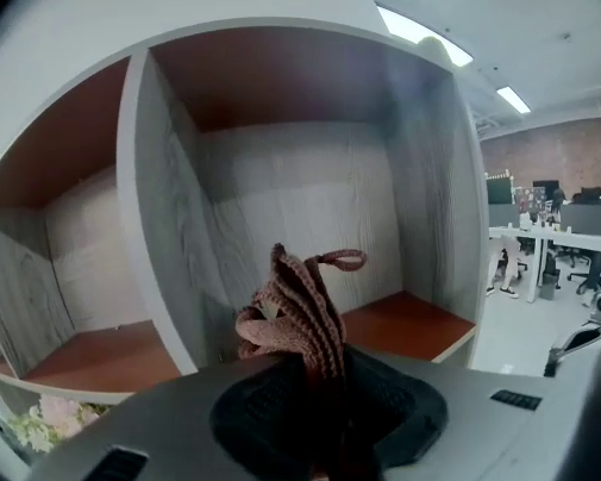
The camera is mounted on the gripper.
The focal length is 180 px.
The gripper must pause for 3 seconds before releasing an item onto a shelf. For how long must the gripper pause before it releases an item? 3 seconds
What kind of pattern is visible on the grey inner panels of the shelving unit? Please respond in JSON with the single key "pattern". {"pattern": "wood grain"}
Farther one, the spot at pixel x=305, y=132 or the upright panel at x=162, y=224? the spot at pixel x=305, y=132
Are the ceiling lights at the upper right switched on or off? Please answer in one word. On
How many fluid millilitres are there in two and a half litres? 2,500 millilitres
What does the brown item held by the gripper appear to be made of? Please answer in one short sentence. It appears to be made of knitted or woven fabric.
Now find how far the spot at pixel x=414, y=354 is from the upright panel at x=162, y=224. In meters, please. Roughly is fine. about 0.23 m
distance from camera to the spot at pixel x=482, y=280 in meters? Roughly is fine. about 0.13 m
